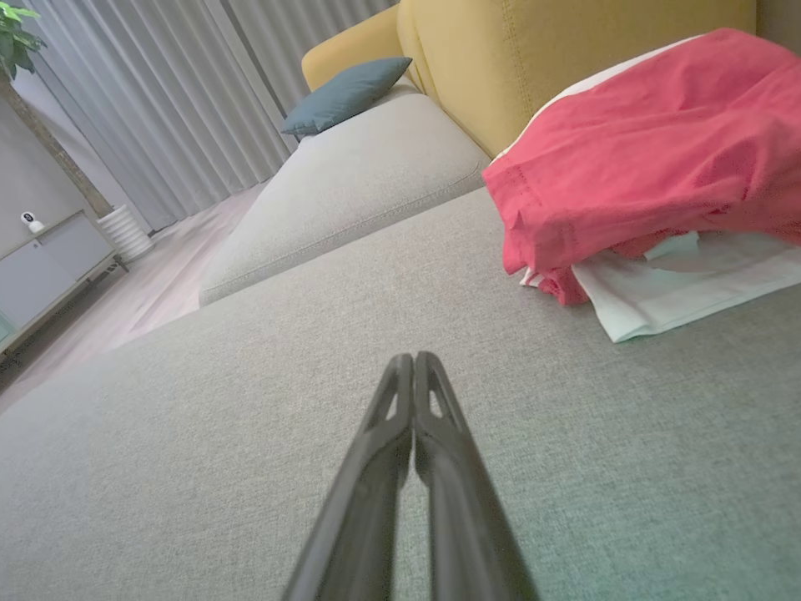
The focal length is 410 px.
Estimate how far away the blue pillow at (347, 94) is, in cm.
163.4
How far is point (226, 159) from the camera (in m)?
3.561
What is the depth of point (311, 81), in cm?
259.4
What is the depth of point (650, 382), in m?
0.172
